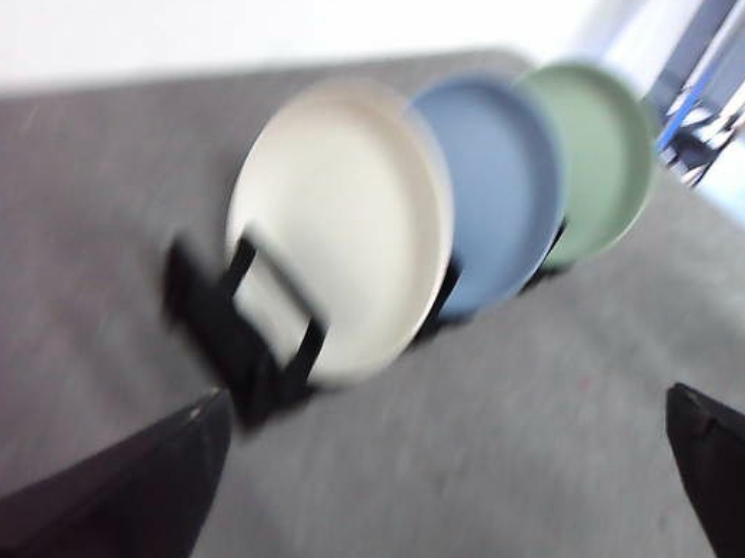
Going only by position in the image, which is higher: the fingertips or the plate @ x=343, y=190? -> the plate @ x=343, y=190
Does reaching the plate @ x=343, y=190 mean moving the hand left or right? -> left
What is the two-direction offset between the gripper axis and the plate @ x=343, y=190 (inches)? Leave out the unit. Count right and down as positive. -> (-3.2, 1.6)
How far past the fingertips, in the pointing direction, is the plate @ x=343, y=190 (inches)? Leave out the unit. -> 14.7
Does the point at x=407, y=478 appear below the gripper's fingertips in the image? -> yes
